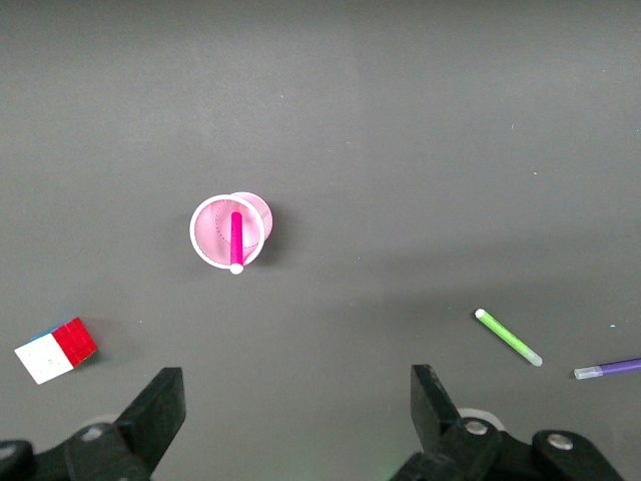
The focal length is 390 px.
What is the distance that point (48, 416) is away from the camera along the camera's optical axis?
2.052 feet

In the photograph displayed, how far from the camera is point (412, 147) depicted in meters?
0.539

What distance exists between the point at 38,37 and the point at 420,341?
680mm

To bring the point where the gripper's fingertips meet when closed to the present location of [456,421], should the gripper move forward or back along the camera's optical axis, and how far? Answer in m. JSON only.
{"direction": "back", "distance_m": 0.051}

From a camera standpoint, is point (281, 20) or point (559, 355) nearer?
point (281, 20)

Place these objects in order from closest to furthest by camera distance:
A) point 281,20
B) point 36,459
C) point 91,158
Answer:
point 36,459 < point 281,20 < point 91,158

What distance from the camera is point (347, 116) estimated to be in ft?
1.743

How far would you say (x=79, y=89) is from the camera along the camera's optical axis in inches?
20.64

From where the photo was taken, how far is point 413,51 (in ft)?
1.688

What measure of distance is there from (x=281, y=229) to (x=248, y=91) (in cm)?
19.4

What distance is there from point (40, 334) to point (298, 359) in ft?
1.303

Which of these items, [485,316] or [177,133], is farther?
[485,316]

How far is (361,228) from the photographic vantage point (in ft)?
1.844

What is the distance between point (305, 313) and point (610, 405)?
0.511m

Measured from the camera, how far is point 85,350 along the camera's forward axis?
0.575m

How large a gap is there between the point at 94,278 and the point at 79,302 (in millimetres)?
47

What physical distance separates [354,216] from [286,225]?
9.7 cm

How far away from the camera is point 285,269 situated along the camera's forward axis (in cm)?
57.4

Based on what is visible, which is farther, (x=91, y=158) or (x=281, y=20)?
(x=91, y=158)

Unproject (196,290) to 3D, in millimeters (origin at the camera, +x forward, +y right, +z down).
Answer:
(581, -190, 68)

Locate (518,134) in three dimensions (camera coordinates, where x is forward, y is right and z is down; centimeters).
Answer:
(53.5, 27.0, -15.3)

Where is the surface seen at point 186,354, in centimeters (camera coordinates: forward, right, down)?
(60.3, -21.3, 17.0)

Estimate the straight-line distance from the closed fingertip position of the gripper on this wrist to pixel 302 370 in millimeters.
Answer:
462

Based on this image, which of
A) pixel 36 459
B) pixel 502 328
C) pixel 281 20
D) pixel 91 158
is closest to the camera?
pixel 36 459

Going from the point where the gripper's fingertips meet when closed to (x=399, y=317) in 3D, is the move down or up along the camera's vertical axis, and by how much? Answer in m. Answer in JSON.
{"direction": "down", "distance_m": 0.047}

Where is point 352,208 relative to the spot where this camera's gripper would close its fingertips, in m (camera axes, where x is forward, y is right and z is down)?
(0.392, 0.051, -0.113)

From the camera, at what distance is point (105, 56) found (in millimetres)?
516
